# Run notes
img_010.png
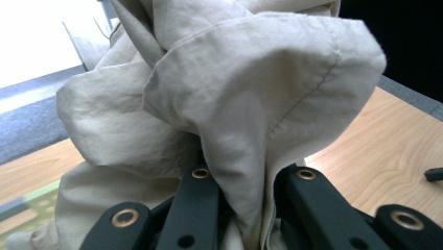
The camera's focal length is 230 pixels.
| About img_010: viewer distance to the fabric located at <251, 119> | 3 inches |
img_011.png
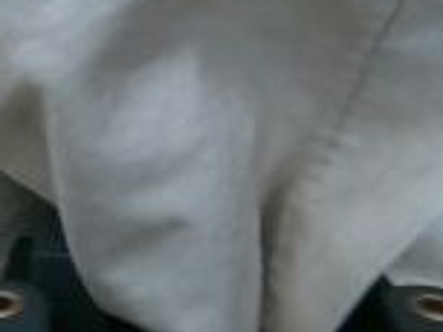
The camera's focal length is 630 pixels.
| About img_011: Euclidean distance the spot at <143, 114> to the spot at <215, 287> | 1 inch |
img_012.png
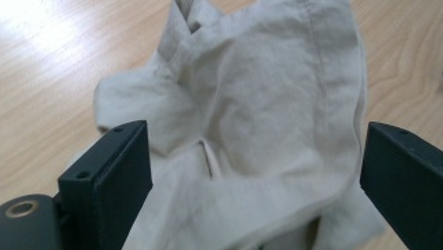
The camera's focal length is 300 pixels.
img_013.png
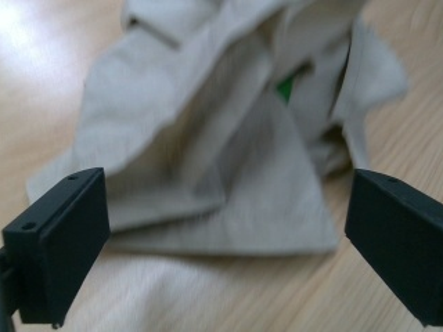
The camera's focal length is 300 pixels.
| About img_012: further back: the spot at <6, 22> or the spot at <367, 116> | The spot at <6, 22> |
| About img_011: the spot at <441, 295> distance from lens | 3 inches |
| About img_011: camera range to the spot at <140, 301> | 3 inches |
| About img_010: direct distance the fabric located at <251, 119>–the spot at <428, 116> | 23 inches |
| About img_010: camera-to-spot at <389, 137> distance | 17 inches |
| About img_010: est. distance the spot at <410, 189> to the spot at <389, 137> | 4 inches |
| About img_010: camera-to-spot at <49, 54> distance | 58 inches |
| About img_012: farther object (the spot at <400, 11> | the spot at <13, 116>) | The spot at <400, 11> |
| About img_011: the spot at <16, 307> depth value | 3 inches |
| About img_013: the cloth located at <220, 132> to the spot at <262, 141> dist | 1 inch |
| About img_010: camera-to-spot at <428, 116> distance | 18 inches |
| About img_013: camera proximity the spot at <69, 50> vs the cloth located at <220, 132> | The cloth located at <220, 132> |
